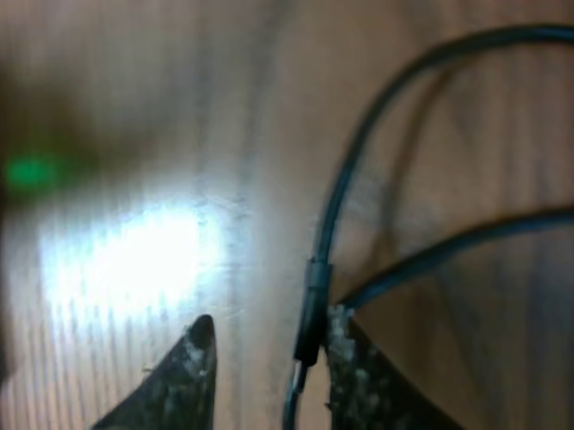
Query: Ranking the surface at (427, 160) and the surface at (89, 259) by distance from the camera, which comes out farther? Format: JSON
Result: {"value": "surface at (89, 259)"}
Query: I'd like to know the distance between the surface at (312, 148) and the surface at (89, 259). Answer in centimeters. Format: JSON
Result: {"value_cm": 9.9}
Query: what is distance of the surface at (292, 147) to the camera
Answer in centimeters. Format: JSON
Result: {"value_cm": 12.8}
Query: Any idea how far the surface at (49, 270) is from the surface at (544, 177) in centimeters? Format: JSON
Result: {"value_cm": 18.0}
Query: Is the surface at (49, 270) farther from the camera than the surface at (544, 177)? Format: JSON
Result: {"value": true}
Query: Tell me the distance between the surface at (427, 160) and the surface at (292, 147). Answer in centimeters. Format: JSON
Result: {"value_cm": 4.2}
